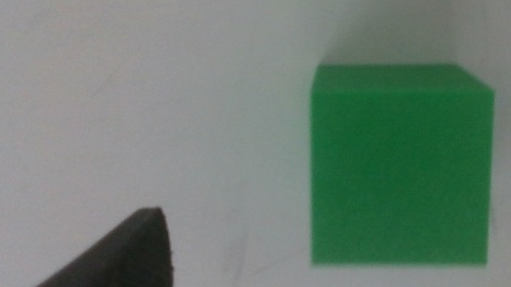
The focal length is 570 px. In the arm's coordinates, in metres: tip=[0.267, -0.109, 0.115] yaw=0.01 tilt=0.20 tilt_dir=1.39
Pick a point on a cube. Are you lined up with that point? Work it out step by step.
Cube: pixel (399, 164)
Where the gripper would land: (341, 192)
Error right in the image ~ 0.015 m
Error up in the image ~ 0.008 m
Image right, in the arm's axes = (cos(yaw), sin(yaw)) = (cos(0.01), sin(0.01)) = (1.000, 0.010)
Image up, in the arm's axes = (-sin(yaw), cos(yaw)) = (-0.010, 1.000)
Move = error right * image right + error up * image up = 0.015 * (1.000, 0.010) + 0.008 * (-0.010, 1.000) = (0.015, 0.008) m
Target = tip + move = (0.267, -0.109) + (0.015, 0.008) = (0.282, -0.101) m
Distance to move = sqrt(0.015**2 + 0.008**2) = 0.017 m
Lined up (within 0.02 m)? 0.017 < 0.02, so yes
